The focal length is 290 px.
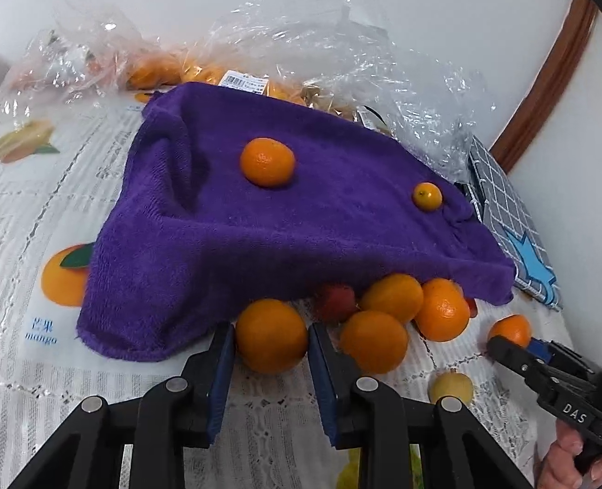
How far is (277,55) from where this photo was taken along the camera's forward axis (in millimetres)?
337

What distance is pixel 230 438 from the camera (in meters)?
0.093

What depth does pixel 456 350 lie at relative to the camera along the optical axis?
0.182 m

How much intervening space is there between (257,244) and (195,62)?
0.320 metres

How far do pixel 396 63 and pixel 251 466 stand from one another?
0.459 metres

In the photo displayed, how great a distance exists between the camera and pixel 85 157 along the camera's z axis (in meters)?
0.161

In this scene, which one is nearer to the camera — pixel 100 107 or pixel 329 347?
pixel 329 347

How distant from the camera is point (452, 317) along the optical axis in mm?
157

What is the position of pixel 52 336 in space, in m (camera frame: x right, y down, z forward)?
(-0.106, 0.039, 0.083)

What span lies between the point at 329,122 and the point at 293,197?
143 millimetres

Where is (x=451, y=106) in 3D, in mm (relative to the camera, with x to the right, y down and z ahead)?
(218, -195, 330)

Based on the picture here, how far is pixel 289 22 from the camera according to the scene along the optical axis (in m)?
0.322

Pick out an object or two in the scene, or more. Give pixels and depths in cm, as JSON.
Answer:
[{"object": "purple towel", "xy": [275, 233], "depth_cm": 13.0}, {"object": "orange", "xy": [272, 335], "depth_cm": 10.7}, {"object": "small yellowish fruit", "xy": [450, 386], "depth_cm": 13.5}, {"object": "mandarin", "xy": [267, 161], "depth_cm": 19.1}]

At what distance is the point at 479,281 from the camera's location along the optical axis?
22.2 centimetres

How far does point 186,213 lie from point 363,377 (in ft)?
0.391

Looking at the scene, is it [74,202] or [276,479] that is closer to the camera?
[276,479]

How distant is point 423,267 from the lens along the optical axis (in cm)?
17.2

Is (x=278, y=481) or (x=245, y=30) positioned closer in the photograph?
(x=278, y=481)
